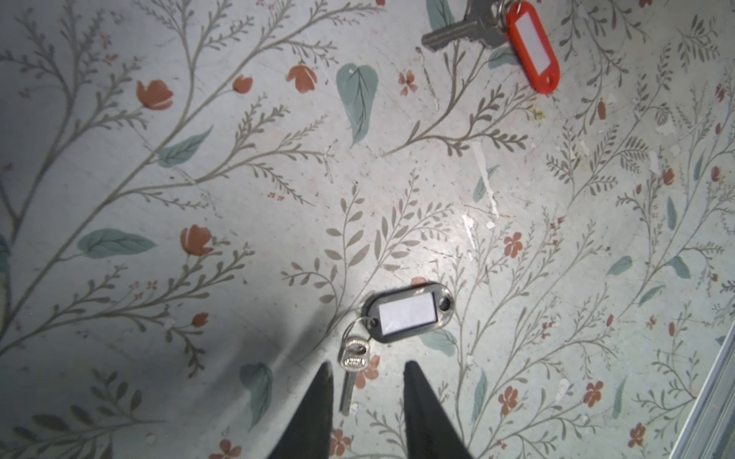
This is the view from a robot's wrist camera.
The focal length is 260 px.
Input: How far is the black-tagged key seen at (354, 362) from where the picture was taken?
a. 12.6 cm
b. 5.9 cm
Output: a
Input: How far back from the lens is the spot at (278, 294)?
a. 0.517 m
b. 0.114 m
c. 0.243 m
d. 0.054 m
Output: b
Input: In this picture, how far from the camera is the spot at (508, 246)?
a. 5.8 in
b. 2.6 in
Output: a
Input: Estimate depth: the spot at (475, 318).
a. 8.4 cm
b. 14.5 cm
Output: b
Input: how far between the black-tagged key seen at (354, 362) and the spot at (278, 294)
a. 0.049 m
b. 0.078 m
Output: a
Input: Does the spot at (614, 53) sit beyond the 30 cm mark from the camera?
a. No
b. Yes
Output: a
